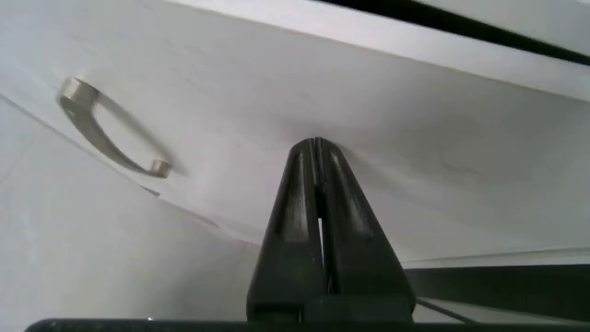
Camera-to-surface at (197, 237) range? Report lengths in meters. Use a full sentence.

From where the picture was taken, the surface at (197, 237) is about 0.890 m away.

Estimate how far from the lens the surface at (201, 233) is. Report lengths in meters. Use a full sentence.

The camera is separated from the surface at (201, 233) by 0.889 m.

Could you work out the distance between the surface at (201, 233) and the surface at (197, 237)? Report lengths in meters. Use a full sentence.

The distance of the surface at (201, 233) from the surface at (197, 237) is about 0.016 m.

